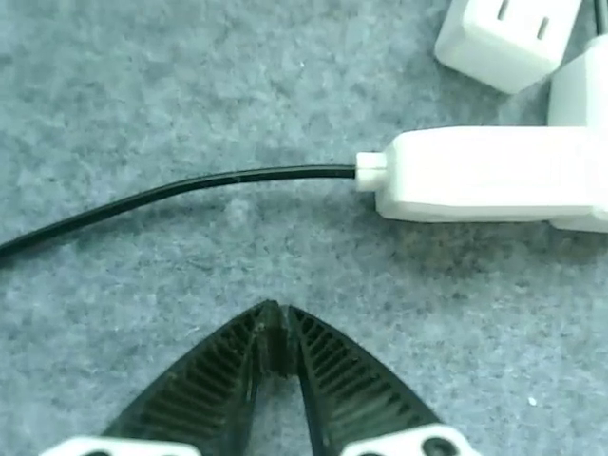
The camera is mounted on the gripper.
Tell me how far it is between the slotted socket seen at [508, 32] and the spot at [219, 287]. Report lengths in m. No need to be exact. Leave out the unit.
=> 0.10
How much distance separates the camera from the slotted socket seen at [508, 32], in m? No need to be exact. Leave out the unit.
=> 0.11
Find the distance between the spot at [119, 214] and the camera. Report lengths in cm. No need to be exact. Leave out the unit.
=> 11
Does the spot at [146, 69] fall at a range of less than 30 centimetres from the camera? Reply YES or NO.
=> YES
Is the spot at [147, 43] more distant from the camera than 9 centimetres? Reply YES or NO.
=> YES
